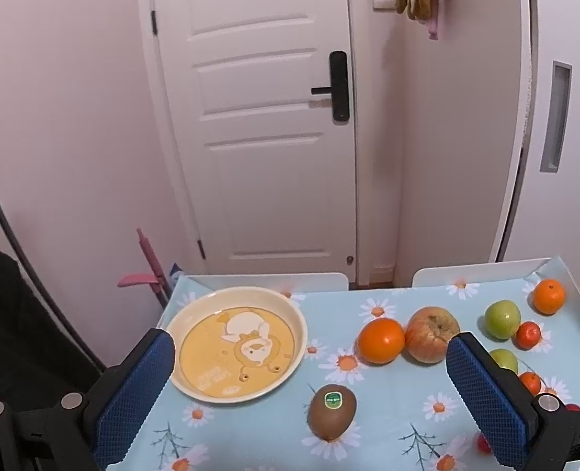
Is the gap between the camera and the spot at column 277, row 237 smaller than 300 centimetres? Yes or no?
Yes.

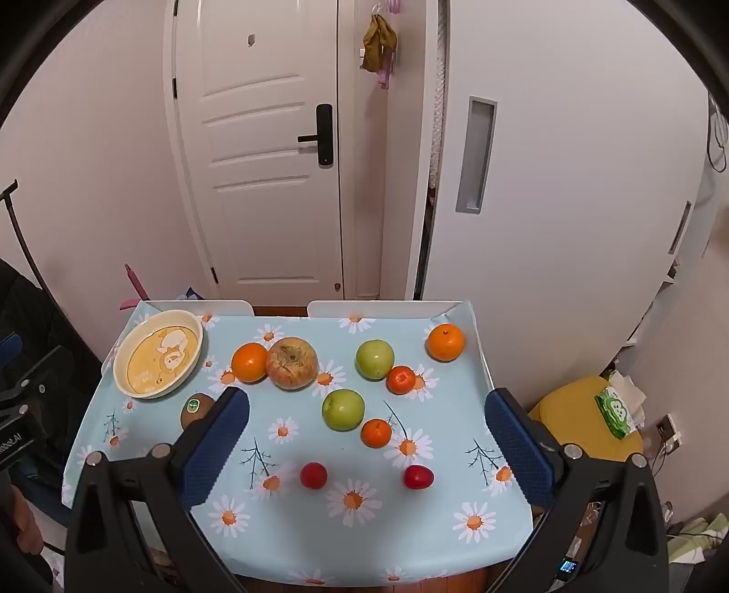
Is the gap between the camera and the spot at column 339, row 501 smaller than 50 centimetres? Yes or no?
Yes.

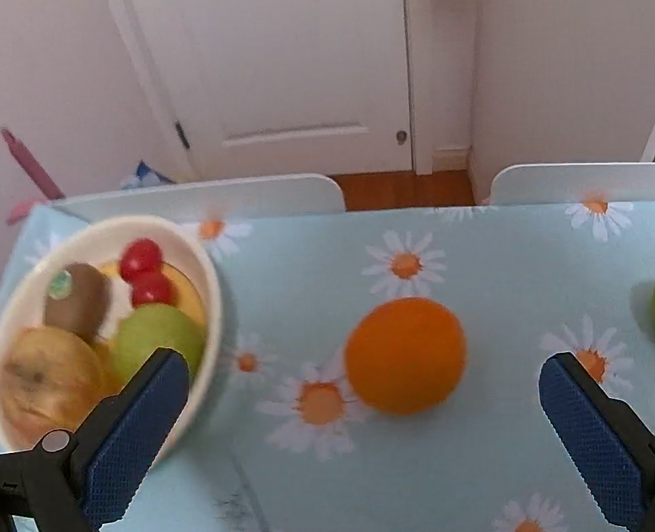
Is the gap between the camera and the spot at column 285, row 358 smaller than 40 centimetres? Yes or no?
Yes.

